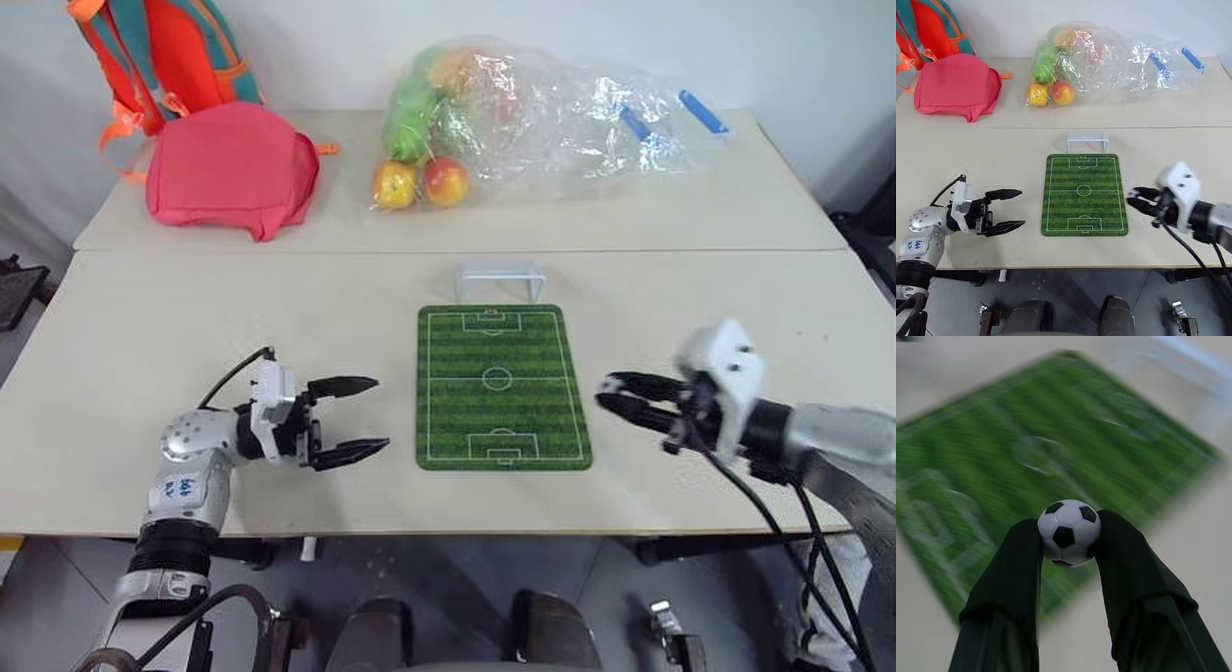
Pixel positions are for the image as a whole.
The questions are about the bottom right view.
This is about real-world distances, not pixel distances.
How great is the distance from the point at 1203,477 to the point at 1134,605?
0.590 feet

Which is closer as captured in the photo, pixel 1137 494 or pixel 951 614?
pixel 951 614

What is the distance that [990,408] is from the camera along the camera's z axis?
0.247m

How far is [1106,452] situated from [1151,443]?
38 millimetres

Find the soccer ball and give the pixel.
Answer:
(1068, 532)

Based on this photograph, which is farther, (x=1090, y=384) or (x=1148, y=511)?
(x=1090, y=384)

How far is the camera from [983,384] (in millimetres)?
266

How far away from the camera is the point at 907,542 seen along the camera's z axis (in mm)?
175

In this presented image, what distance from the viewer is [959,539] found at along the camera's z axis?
6.93 inches

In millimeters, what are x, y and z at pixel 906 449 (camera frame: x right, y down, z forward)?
(-125, -43, 216)

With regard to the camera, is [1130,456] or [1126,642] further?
[1130,456]

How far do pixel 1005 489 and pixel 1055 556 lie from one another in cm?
12.1

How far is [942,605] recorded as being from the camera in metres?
0.154

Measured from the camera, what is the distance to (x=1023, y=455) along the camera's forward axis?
0.218m

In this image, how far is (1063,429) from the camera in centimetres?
23.4

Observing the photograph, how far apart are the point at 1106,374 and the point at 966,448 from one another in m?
0.157

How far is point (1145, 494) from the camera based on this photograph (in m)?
0.202

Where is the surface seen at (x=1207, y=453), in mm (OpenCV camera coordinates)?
(115, -41, 224)
